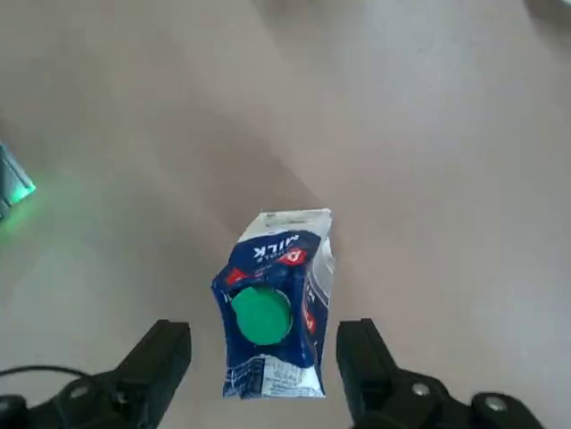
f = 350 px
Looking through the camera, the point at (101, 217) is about 40 cm away.
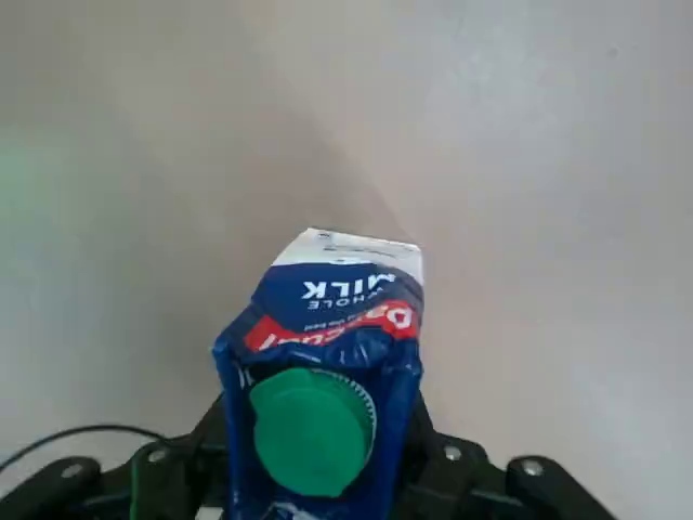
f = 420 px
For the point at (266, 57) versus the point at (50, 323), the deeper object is the point at (50, 323).
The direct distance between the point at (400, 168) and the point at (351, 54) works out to 7 cm.
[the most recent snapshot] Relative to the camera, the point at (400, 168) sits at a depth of 27 cm.
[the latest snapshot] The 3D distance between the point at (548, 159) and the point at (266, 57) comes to 18 cm.
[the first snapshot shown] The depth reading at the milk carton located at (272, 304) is 20 cm.
